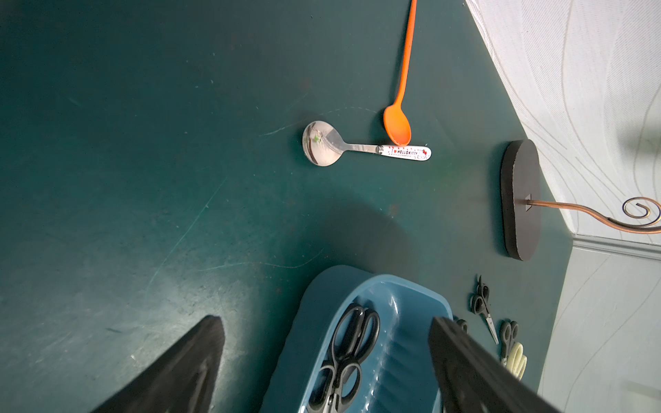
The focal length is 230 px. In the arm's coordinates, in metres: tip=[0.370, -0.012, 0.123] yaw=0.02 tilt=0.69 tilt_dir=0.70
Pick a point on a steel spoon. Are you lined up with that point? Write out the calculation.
Steel spoon: at (324, 147)
Where the gripper would land if it went straight down: (254, 260)
Error right in the image ≈ 0.056 m
Error up in the image ≈ 0.088 m
Image right, in the arm's axes = (cos(yaw), sin(yaw)) = (cos(0.02), sin(0.02)) = (1.000, 0.020)
Image up, in the arm's axes = (-sin(yaw), cos(yaw)) = (-0.020, 1.000)
Move = error right * image right + error up * image up = 0.056 * (1.000, 0.020) + 0.088 * (-0.020, 1.000) = (0.054, 0.089) m
New position = tip + move = (0.370, -0.012) + (0.054, 0.089) = (0.424, 0.077) m
Distance to move = sqrt(0.054^2 + 0.089^2) = 0.104 m
Lined up (within 0.02 m)? 0.104 >= 0.02, so no
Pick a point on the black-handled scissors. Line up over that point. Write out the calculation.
Black-handled scissors: at (349, 350)
Where the gripper would land if it went straight down: (254, 260)
Error right in the image ≈ 0.088 m
Error up in the image ≈ -0.097 m
Image right, in the arm's axes = (cos(yaw), sin(yaw)) = (cos(0.02), sin(0.02)) = (1.000, 0.020)
Image up, in the arm's axes = (-sin(yaw), cos(yaw)) = (-0.020, 1.000)
Move = error right * image right + error up * image up = 0.088 * (1.000, 0.020) + (-0.097) * (-0.020, 1.000) = (0.090, -0.095) m
New position = tip + move = (0.370, -0.012) + (0.090, -0.095) = (0.460, -0.107) m
Distance to move = sqrt(0.090^2 + (-0.095)^2) = 0.131 m
Lined up before moving (within 0.02 m)? 0.131 >= 0.02, so no
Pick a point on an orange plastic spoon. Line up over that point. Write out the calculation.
Orange plastic spoon: at (396, 122)
Where the gripper would land if it went straight down: (254, 260)
Error right in the image ≈ 0.149 m
Error up in the image ≈ 0.120 m
Image right, in the arm's axes = (cos(yaw), sin(yaw)) = (cos(0.02), sin(0.02)) = (1.000, 0.020)
Image up, in the arm's axes = (-sin(yaw), cos(yaw)) = (-0.020, 1.000)
Move = error right * image right + error up * image up = 0.149 * (1.000, 0.020) + 0.120 * (-0.020, 1.000) = (0.147, 0.123) m
New position = tip + move = (0.370, -0.012) + (0.147, 0.123) = (0.517, 0.111) m
Distance to move = sqrt(0.147^2 + 0.123^2) = 0.192 m
Lined up before moving (within 0.02 m)? 0.192 >= 0.02, so no
